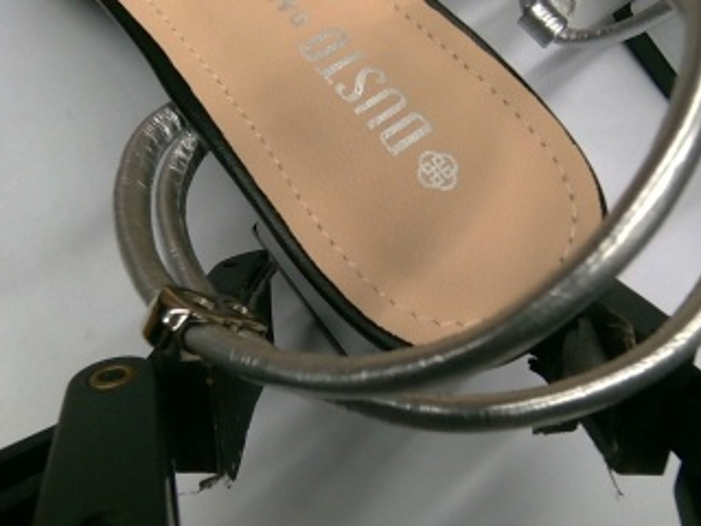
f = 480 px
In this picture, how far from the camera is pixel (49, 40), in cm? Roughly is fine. 14 cm.
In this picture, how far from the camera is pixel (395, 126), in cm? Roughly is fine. 8 cm.
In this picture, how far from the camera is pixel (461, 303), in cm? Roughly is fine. 7 cm.
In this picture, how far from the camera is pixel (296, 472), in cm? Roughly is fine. 11 cm.
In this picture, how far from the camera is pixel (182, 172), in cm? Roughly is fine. 8 cm.
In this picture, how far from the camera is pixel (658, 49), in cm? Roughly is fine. 15 cm.
